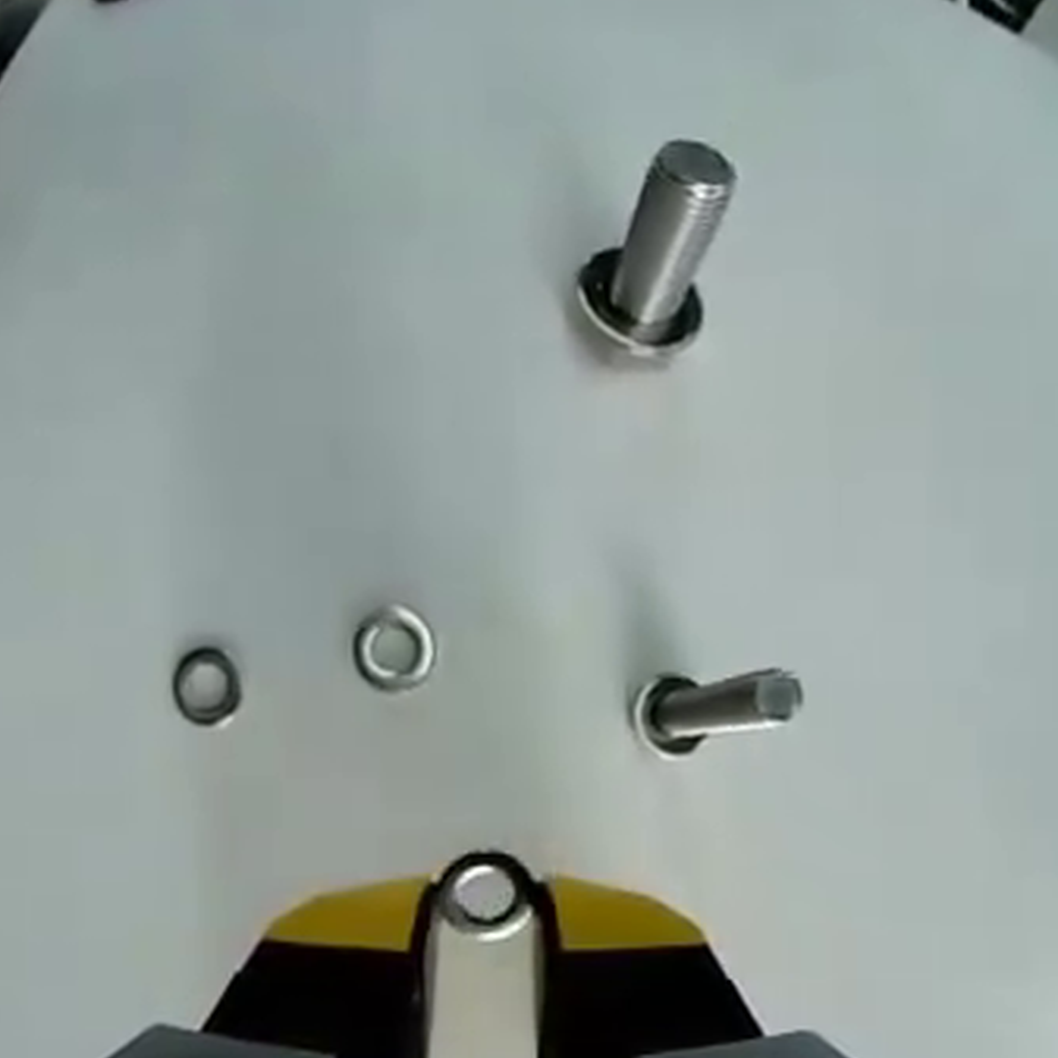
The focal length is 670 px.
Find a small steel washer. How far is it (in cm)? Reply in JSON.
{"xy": [390, 623], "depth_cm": 15.6}
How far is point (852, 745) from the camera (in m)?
0.150
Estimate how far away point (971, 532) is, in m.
0.166
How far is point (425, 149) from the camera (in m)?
0.196
